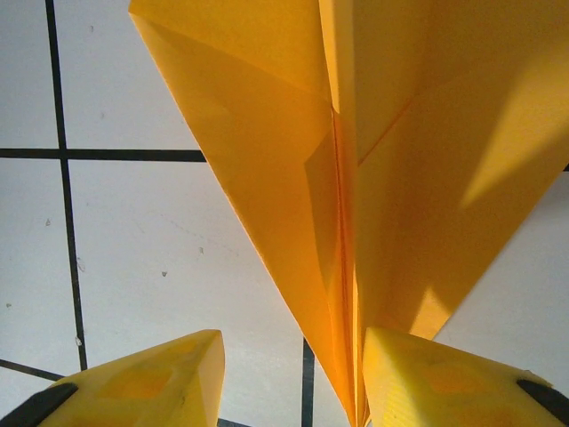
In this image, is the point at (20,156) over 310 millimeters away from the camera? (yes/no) no
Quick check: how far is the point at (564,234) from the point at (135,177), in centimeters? Roughly 13.2 centimeters in a straight line.
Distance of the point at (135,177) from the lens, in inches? 5.0 inches or so.
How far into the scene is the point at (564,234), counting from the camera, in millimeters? Looks like 89 millimeters.
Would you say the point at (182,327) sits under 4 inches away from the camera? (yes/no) no
